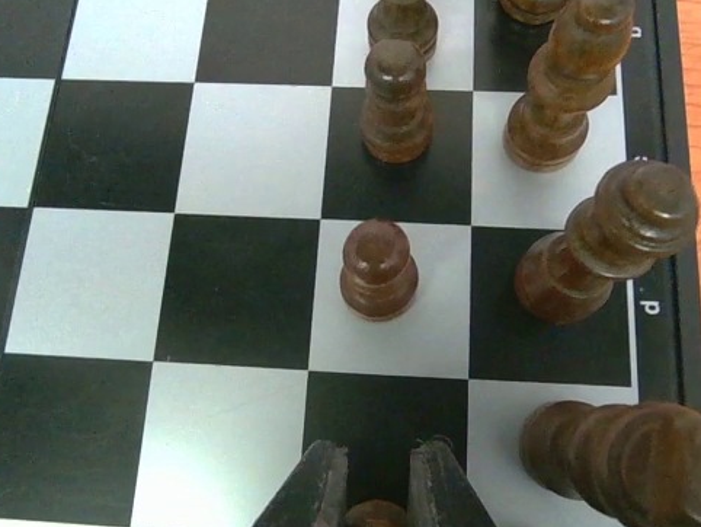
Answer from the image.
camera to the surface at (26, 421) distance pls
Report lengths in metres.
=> 0.116 metres, roughly.
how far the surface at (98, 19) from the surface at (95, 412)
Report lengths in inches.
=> Approximately 3.6 inches.
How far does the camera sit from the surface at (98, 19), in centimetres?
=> About 14.0 centimetres.
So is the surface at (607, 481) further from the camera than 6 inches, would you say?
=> no
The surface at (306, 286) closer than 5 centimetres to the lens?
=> no
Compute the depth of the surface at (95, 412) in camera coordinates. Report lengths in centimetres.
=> Around 11.5 centimetres.
